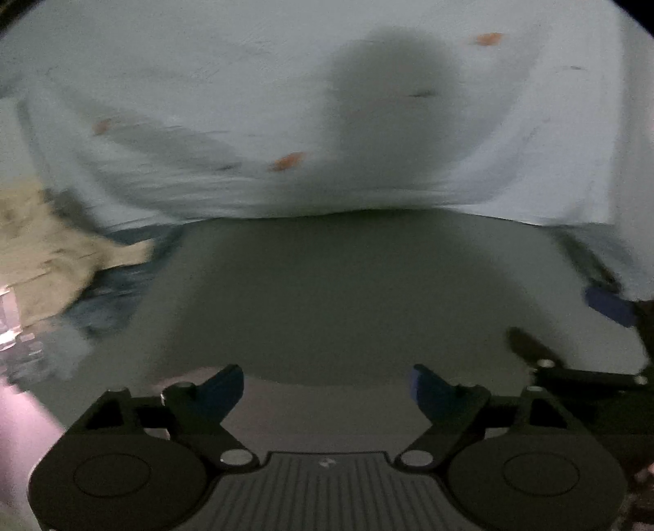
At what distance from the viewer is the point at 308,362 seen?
13.00 inches

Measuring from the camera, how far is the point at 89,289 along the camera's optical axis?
0.44 metres

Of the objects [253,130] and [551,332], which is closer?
[551,332]

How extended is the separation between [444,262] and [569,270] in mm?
258

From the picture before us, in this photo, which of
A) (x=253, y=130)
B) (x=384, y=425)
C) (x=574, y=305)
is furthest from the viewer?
(x=253, y=130)

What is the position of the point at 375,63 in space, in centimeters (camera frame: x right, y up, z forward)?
(8.5, 44.0, 46.3)

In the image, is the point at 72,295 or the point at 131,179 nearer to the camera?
the point at 72,295

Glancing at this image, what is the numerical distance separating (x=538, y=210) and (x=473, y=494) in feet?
2.54

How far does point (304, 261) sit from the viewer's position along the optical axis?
1.529 feet

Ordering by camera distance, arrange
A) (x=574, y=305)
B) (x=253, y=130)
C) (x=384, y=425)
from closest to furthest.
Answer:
(x=384, y=425) → (x=574, y=305) → (x=253, y=130)

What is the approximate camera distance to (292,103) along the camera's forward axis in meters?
0.52

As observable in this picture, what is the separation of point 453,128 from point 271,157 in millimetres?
405

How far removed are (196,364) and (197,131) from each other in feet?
1.61

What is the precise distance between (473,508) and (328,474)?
3.1cm

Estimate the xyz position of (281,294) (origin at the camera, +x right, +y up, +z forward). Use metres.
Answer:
(-0.068, -0.001, 0.413)

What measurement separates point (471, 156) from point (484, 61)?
9.32 inches

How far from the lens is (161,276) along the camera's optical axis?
45.9cm

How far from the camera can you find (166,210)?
0.64m

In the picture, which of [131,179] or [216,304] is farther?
[131,179]

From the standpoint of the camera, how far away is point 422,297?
398 millimetres

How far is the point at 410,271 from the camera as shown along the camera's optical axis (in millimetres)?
438

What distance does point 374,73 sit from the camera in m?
0.48

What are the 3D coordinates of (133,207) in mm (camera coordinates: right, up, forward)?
(-501, 217, 639)
